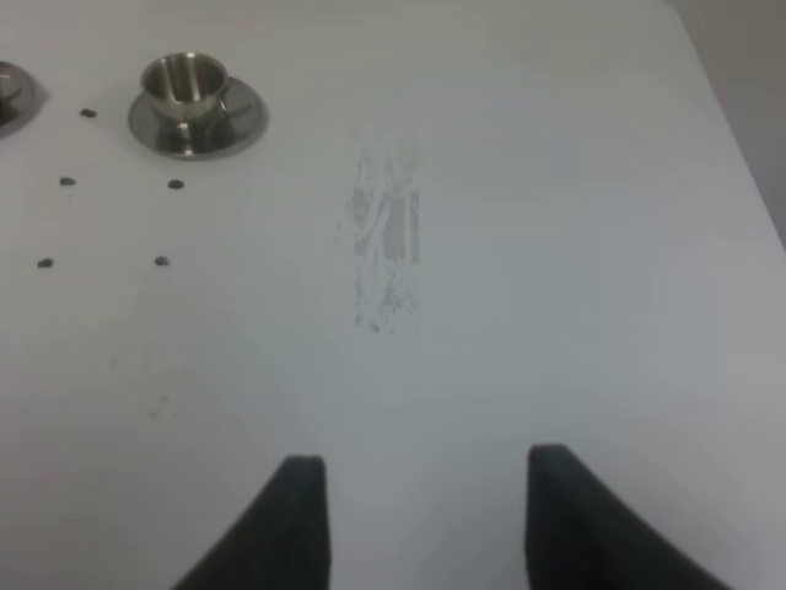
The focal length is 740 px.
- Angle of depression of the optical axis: 50 deg
